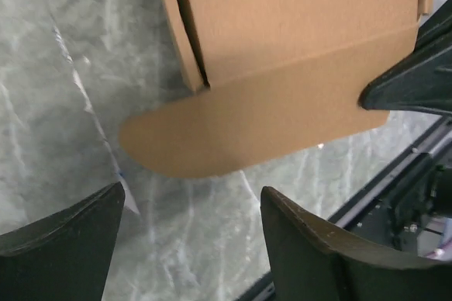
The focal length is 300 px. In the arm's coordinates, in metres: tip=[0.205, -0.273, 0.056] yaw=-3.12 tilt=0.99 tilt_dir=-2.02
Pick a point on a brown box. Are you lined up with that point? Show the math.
Brown box: at (280, 46)
Spot straight below the gripper: (153, 180)
Offset right in the image ≈ 0.026 m
Offset up in the image ≈ 0.066 m
Image right, in the arm's axes = (cos(yaw), sin(yaw)) = (cos(-3.12), sin(-3.12)) = (-1.000, -0.022)
Image up, in the arm's axes = (-sin(yaw), cos(yaw)) = (0.022, -1.000)
Move = offset right × image right + offset up × image up = 0.026 × (-1.000, -0.022) + 0.066 × (0.022, -1.000) = (-0.025, -0.067) m
Target = tip + move = (0.205, -0.273) + (-0.025, -0.067) = (0.180, -0.340) m
Distance to move = √((-0.025)² + (-0.067)²) = 0.072 m
Lined up (within 0.02 m)? 0.072 ≥ 0.02, so no
